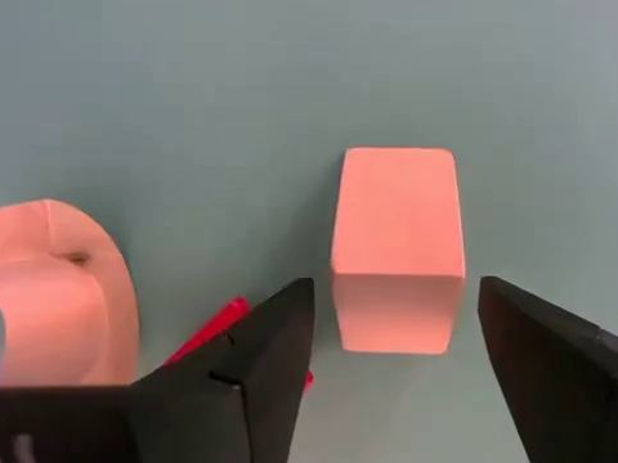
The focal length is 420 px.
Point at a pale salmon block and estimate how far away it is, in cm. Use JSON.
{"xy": [395, 263], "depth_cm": 8.6}
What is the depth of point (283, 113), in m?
0.119
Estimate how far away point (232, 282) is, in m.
0.125
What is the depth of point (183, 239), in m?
0.124
